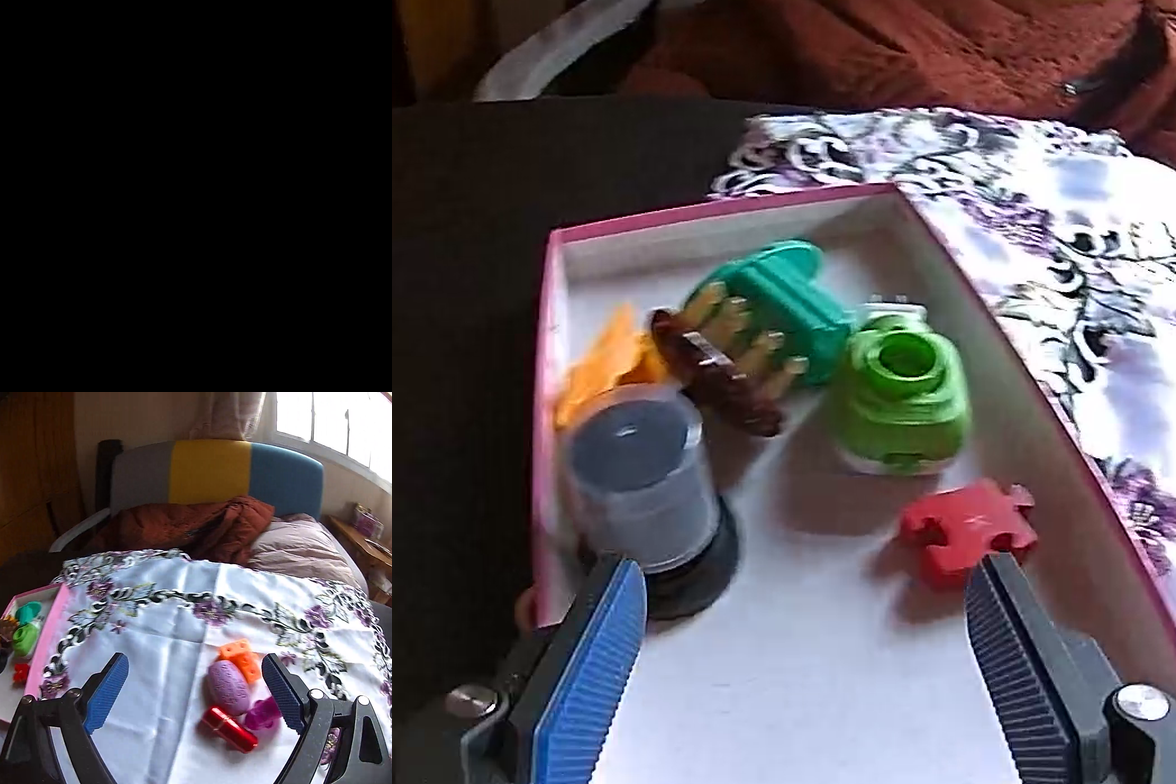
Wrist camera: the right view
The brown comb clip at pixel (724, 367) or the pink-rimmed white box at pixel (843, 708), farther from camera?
the brown comb clip
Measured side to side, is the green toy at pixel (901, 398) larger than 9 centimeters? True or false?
false
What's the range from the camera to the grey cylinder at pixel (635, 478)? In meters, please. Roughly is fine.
around 0.19 meters
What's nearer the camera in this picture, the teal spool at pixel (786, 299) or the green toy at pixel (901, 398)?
the green toy
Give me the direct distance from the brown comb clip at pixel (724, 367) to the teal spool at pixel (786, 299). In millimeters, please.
around 62 millimeters
